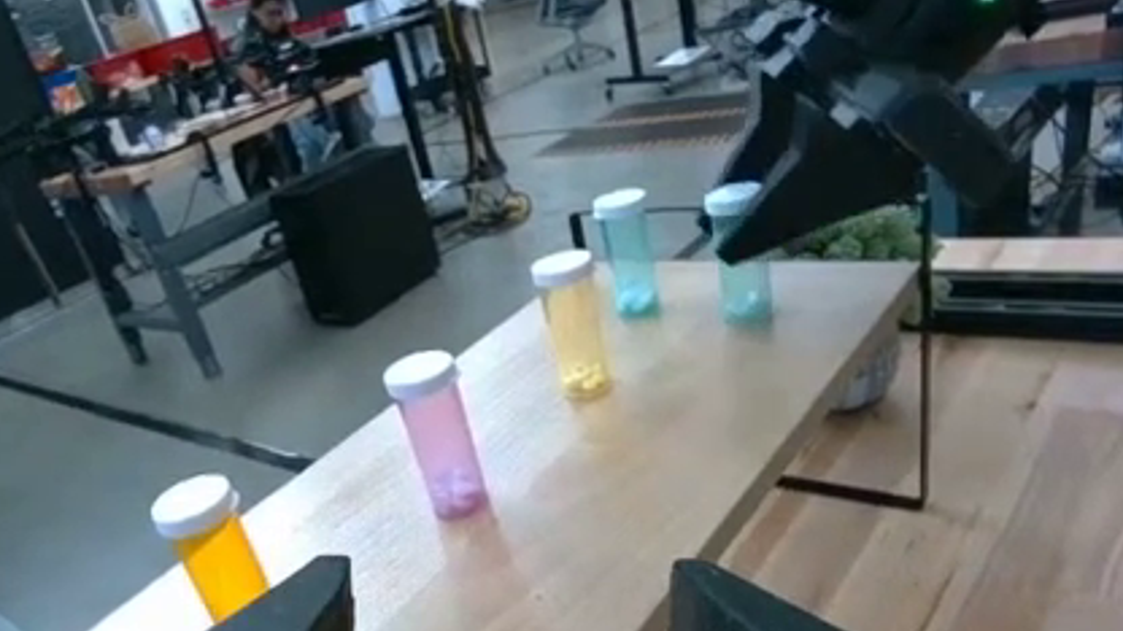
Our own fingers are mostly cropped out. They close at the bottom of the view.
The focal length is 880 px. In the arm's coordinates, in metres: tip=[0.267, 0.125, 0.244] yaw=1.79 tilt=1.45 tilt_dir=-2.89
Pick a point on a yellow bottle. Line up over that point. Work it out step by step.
Yellow bottle: at (193, 513)
Where the gripper would land: below the image
Offset right in the image ≈ -0.106 m
Offset up in the image ≈ 0.142 m
Image right, in the arm's axes = (cos(yaw), sin(yaw)) = (cos(1.79), sin(1.79)) = (-0.217, 0.976)
Image up, in the arm's axes = (-sin(yaw), cos(yaw)) = (-0.976, -0.217)
Move = offset right · image right + offset up · image up = -0.106 · (-0.217, 0.976) + 0.142 · (-0.976, -0.217) = (-0.116, -0.134) m
Target = tip + move = (0.267, 0.125) + (-0.116, -0.134) = (0.151, -0.009) m
Length of the move = √((-0.116)² + (-0.134)²) = 0.177 m
Already lined up (within 0.02 m)? 0.177 ≥ 0.02, so no
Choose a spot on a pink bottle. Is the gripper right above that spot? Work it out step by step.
Pink bottle: at (422, 376)
Where the gripper would land: below the image
Offset right in the image ≈ -0.032 m
Offset up in the image ≈ 0.201 m
Image right, in the arm's axes = (cos(yaw), sin(yaw)) = (cos(1.79), sin(1.79)) = (-0.217, 0.976)
Image up, in the arm's axes = (-sin(yaw), cos(yaw)) = (-0.976, -0.217)
Move = offset right · image right + offset up · image up = -0.032 · (-0.217, 0.976) + 0.201 · (-0.976, -0.217) = (-0.189, -0.075) m
Target = tip + move = (0.267, 0.125) + (-0.189, -0.075) = (0.078, 0.050) m
Length of the move = √((-0.189)² + (-0.075)²) = 0.203 m
Lined up (within 0.02 m)? 0.203 ≥ 0.02, so no
